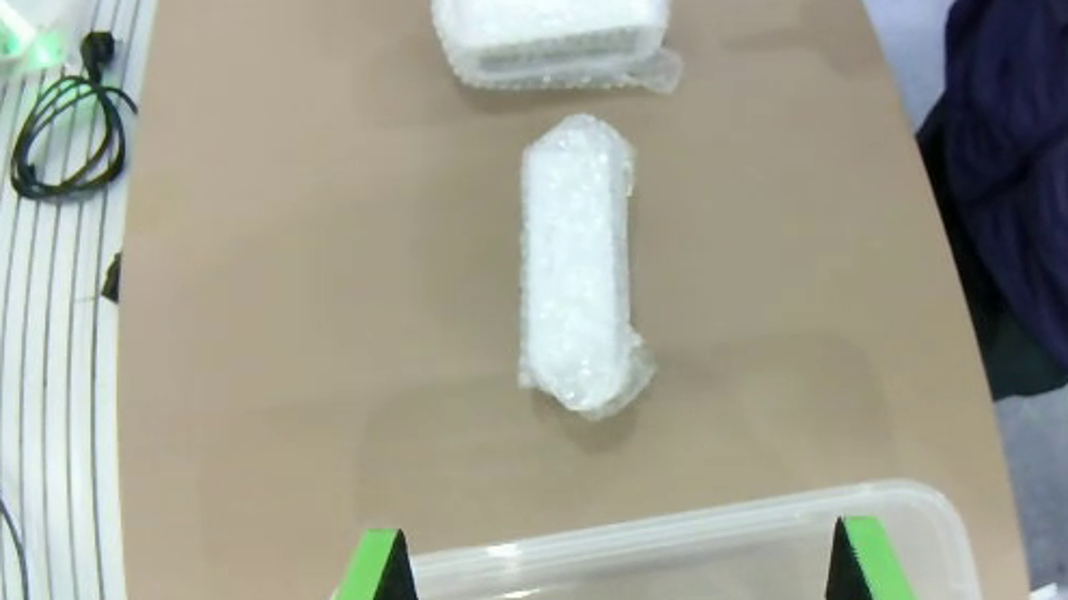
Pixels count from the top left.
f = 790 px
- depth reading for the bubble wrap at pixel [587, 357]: 410 millimeters.
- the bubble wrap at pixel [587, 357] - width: 58 millimeters.
